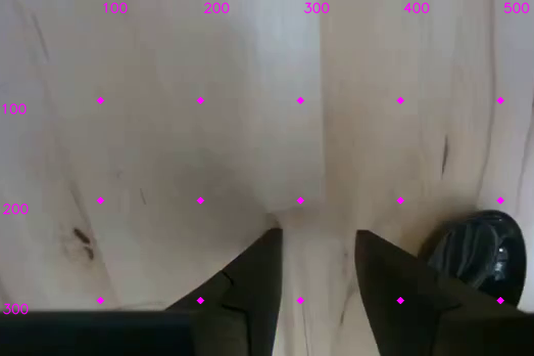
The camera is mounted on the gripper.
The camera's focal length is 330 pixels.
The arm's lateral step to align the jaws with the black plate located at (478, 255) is 5.6 centimetres to the right.
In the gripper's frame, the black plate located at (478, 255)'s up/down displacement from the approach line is 0.7 centimetres down.
